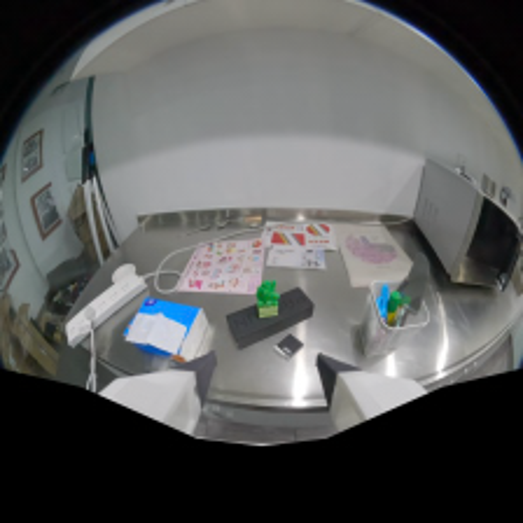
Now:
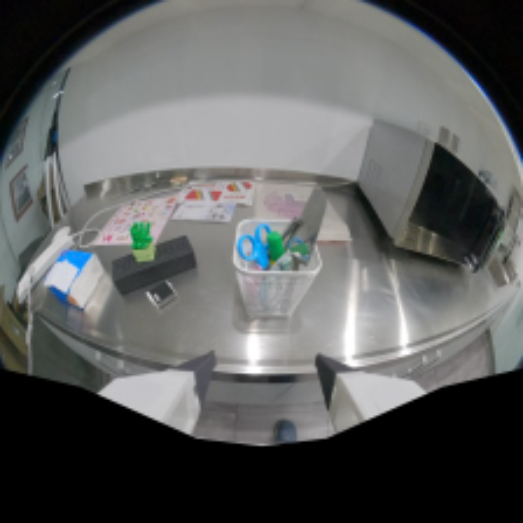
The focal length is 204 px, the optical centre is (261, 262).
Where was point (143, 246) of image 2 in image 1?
[273, 304]
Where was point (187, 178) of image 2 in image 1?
[262, 218]
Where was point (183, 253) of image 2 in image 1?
[304, 306]
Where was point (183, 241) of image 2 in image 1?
[299, 294]
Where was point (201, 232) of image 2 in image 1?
[303, 280]
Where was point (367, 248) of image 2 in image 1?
[432, 285]
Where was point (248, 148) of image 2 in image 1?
[321, 189]
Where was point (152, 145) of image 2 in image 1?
[222, 182]
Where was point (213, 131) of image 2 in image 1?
[288, 172]
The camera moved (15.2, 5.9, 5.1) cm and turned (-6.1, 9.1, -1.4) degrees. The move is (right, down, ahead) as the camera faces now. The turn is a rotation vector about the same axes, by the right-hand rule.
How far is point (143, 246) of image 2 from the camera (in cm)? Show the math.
Same point in image 1: (273, 304)
Lens distortion: too large to triangulate
Depth by eye ≈ 28.7 cm
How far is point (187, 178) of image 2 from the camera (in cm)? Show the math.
Same point in image 1: (262, 218)
Lens distortion: too large to triangulate
Depth by eye ≈ 63.7 cm
